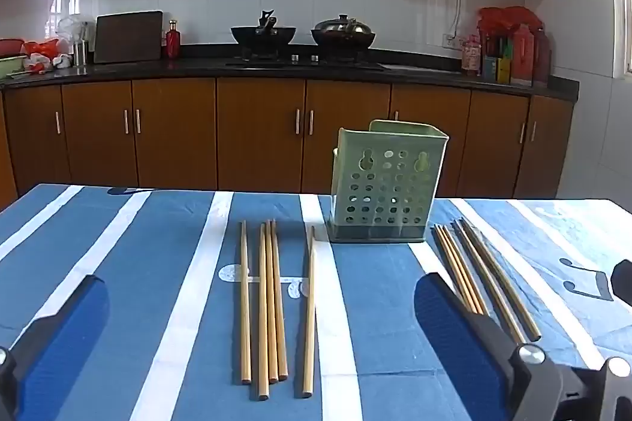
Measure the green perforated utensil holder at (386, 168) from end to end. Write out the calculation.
Real span ≈ 15.0 cm
Edge pixels: (383, 241), (393, 121)
Apparent span = √((393 - 383)² + (241 - 121)²) = 120 px
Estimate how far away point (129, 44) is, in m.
1.862
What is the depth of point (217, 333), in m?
0.287
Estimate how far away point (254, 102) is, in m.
1.496
